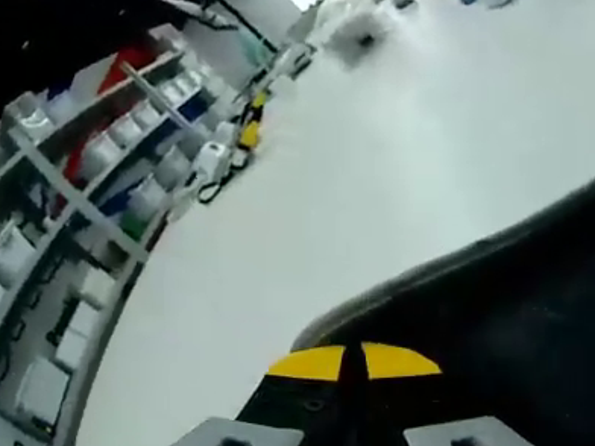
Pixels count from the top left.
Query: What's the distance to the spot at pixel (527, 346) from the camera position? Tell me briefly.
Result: The z-distance from the camera to the spot at pixel (527, 346) is 8.5cm.
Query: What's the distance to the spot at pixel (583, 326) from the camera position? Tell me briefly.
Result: The z-distance from the camera to the spot at pixel (583, 326) is 7.2cm.
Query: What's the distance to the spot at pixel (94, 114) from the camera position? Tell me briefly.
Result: The z-distance from the camera to the spot at pixel (94, 114) is 243.3cm.
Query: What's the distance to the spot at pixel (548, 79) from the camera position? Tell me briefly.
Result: The z-distance from the camera to the spot at pixel (548, 79) is 15.5cm.
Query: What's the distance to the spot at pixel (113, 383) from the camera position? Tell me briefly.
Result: The z-distance from the camera to the spot at pixel (113, 383) is 46.4cm.
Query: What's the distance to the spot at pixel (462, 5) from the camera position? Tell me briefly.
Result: The z-distance from the camera to the spot at pixel (462, 5) is 38.3cm.
